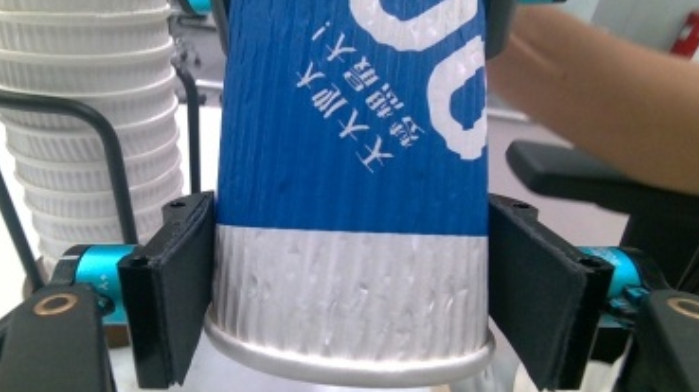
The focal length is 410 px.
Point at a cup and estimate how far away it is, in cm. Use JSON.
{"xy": [351, 178], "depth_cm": 7.5}
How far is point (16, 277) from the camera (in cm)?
25.1
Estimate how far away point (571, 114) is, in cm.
27.3
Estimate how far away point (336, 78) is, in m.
0.075
